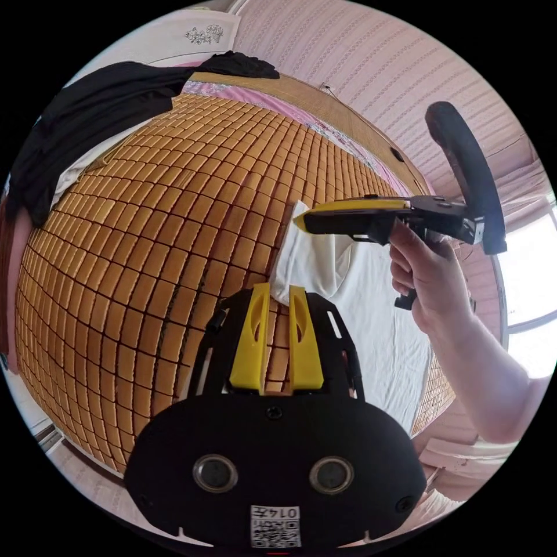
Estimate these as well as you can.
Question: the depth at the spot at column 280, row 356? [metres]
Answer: Approximately 0.194 m

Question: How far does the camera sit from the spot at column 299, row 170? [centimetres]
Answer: Approximately 28.6 cm

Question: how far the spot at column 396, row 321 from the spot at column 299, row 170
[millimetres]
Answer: Approximately 393 mm

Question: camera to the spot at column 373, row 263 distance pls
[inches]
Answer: Approximately 12.5 in

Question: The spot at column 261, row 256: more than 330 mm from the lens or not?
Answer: No

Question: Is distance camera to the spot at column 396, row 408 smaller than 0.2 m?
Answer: No

